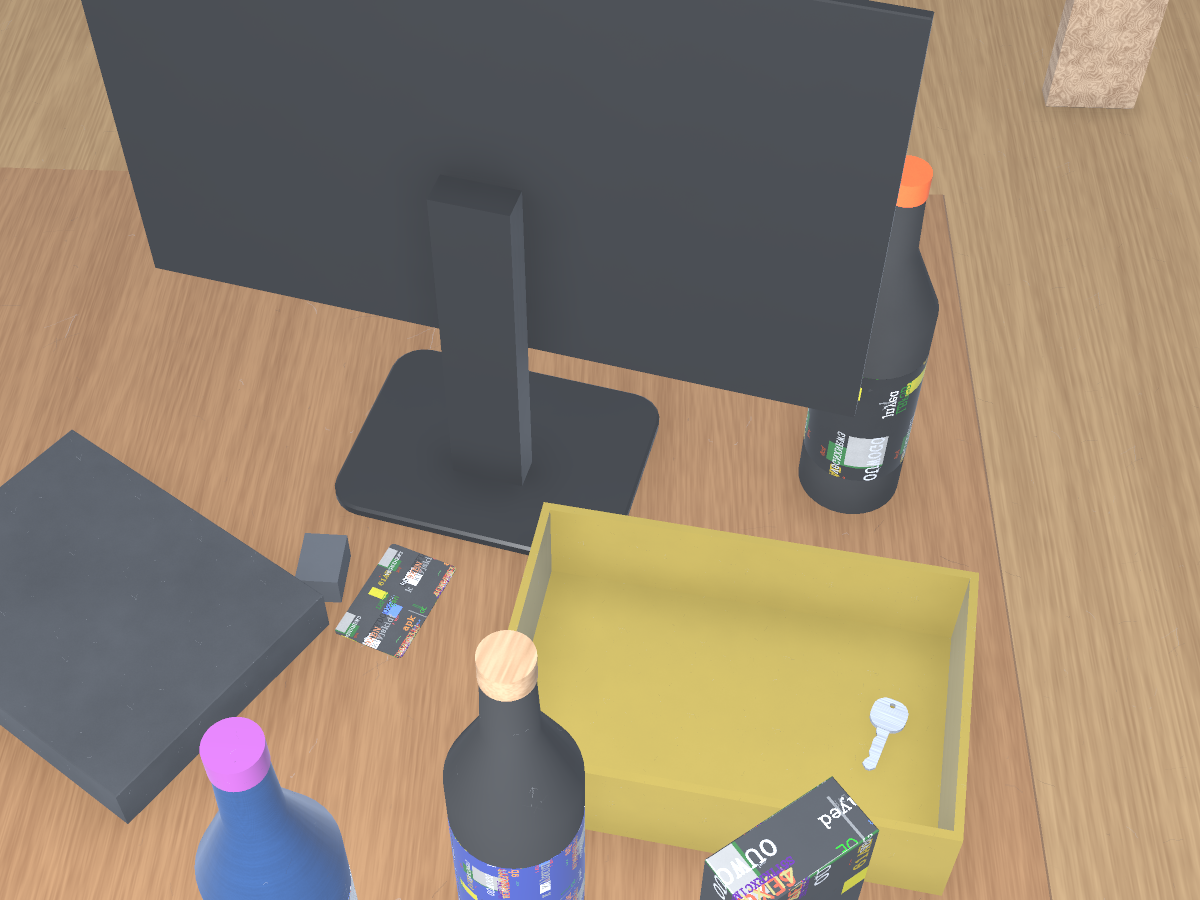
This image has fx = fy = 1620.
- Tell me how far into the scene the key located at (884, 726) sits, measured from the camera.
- Approx. 109.3 centimeters.
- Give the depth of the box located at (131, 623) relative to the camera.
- Approx. 110.3 centimeters.
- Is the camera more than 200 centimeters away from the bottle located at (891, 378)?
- No.
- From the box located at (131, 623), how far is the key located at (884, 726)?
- Approx. 51.5 centimeters.
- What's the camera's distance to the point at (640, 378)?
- Approx. 130.3 centimeters.
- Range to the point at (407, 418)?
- Approx. 126.0 centimeters.
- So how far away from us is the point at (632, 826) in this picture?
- Approx. 103.3 centimeters.
